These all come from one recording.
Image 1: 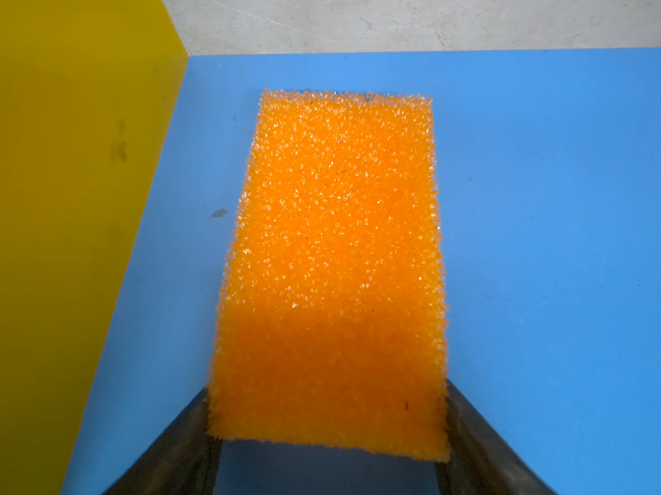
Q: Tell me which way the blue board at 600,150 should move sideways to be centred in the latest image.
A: left
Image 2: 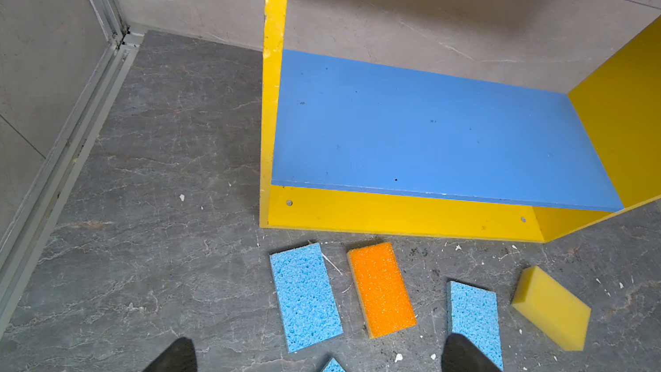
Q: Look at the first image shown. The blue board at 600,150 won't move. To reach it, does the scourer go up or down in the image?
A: up
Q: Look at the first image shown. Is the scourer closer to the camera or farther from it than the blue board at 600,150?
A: closer
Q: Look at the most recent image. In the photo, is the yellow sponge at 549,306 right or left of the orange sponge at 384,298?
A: right
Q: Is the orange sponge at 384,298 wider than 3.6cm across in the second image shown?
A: yep
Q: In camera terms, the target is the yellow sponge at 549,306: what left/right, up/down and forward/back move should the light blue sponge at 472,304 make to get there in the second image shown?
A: 11.9cm to the right, 0.5cm down, 0.5cm forward
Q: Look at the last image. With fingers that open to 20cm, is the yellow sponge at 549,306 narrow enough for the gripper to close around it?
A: yep
